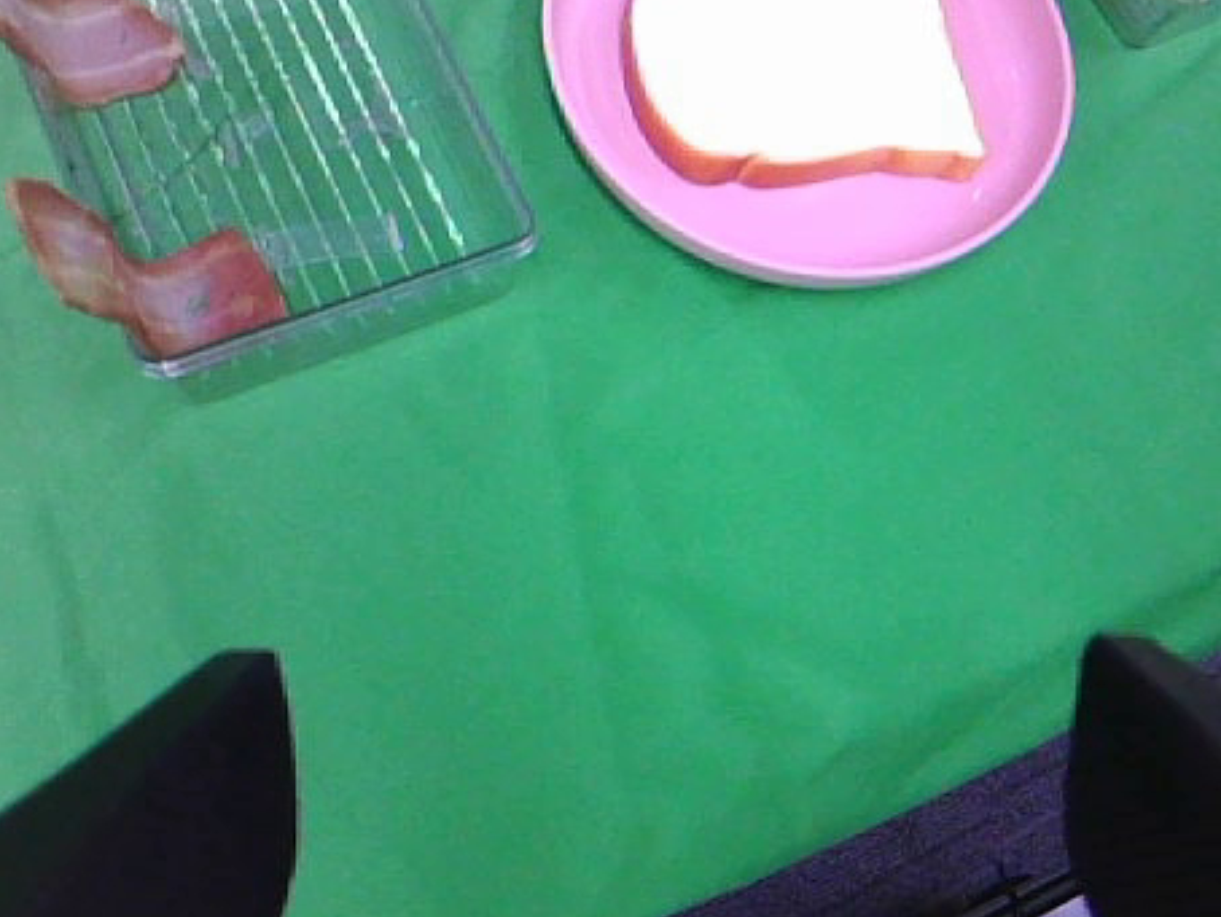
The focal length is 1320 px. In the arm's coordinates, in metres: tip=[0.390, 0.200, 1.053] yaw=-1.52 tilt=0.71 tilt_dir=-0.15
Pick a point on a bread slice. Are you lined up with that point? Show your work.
Bread slice: at (786, 63)
Going straight down, the gripper lands at: (484, 806)
Offset right in the picture ~ 0.099 m
Offset up in the picture ~ 0.273 m
Picture right, in the arm's axes = (cos(yaw), sin(yaw)) = (cos(-1.52), sin(-1.52)) = (0.051, -0.999)
Picture up, in the arm's axes = (-sin(yaw), cos(yaw)) = (0.999, 0.051)
Move = offset right * picture right + offset up * picture up = 0.099 * (0.051, -0.999) + 0.273 * (0.999, 0.051) = (0.278, -0.085) m
Target = tip + move = (0.390, 0.200) + (0.278, -0.085) = (0.668, 0.115) m
Distance to move = sqrt(0.278**2 + (-0.085)**2) = 0.291 m
Lined up (within 0.02 m)? 0.291 >= 0.02, so no
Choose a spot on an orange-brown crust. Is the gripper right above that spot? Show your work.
Orange-brown crust: at (697, 165)
Going straight down, the gripper lands at: (484, 806)
Offset right in the picture ~ 0.067 m
Offset up in the picture ~ 0.231 m
Picture right, in the arm's axes = (cos(yaw), sin(yaw)) = (cos(-1.52), sin(-1.52)) = (0.051, -0.999)
Picture up, in the arm's axes = (-sin(yaw), cos(yaw)) = (0.999, 0.051)
Move = offset right * picture right + offset up * picture up = 0.067 * (0.051, -0.999) + 0.231 * (0.999, 0.051) = (0.234, -0.055) m
Target = tip + move = (0.390, 0.200) + (0.234, -0.055) = (0.624, 0.145) m
Distance to move = sqrt(0.234**2 + (-0.055)**2) = 0.240 m
Lined up (within 0.02 m)? 0.240 >= 0.02, so no
